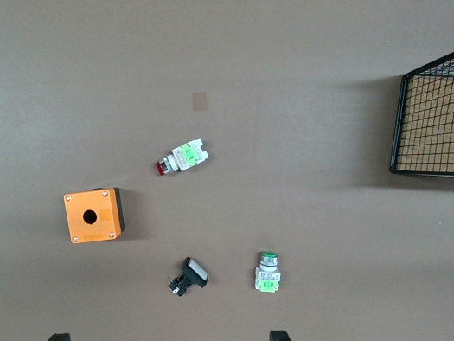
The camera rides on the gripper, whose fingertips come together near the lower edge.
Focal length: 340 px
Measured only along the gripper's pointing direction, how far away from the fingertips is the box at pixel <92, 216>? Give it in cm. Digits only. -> 36.1
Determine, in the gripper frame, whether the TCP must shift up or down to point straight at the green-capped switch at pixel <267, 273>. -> down
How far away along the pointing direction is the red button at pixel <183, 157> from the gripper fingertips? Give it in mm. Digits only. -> 377
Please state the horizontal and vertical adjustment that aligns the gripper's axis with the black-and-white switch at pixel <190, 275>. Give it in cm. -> right by 0.4, down by 7.7
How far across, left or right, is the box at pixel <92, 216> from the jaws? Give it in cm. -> left by 14.8
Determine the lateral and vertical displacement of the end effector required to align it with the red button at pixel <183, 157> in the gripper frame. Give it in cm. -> left by 0.6, up by 11.5
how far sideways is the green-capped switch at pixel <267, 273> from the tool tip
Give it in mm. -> right by 132
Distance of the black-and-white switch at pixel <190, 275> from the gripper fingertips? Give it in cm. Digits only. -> 39.1
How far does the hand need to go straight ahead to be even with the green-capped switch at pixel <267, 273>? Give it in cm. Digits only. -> 38.7
